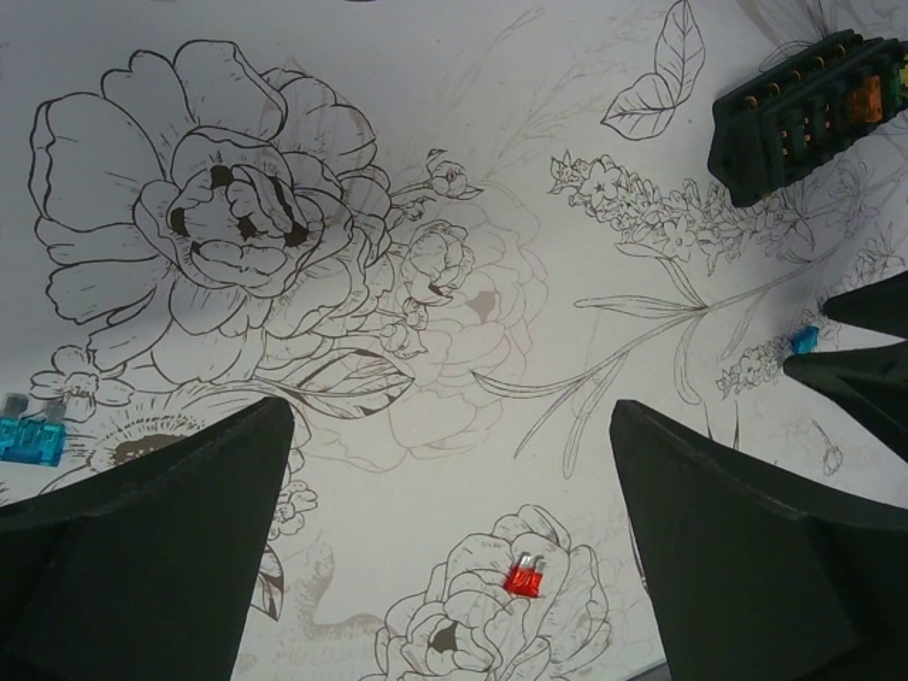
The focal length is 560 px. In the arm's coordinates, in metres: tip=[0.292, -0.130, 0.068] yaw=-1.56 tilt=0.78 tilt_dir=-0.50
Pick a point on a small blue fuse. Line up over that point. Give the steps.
Small blue fuse: at (30, 440)
Where the gripper would land: (363, 357)
Gap right in the picture ~ -0.104 m
Gap up in the picture ~ -0.014 m
Picture right, in the arm's axes = (cos(yaw), sin(yaw)) = (cos(-1.56), sin(-1.56)) = (0.011, -1.000)
Picture up, in the arm's axes = (-sin(yaw), cos(yaw)) = (1.000, 0.011)
Move = gap right * picture right + gap up * picture up = -0.104 * (0.011, -1.000) + (-0.014) * (1.000, 0.011) = (-0.015, 0.104) m
Goal = tip + move = (0.292, -0.130) + (-0.015, 0.104) = (0.277, -0.026) m
Distance to move = sqrt((-0.015)**2 + 0.104**2) = 0.105 m
Already lined up (within 0.02 m)? 0.105 >= 0.02, so no
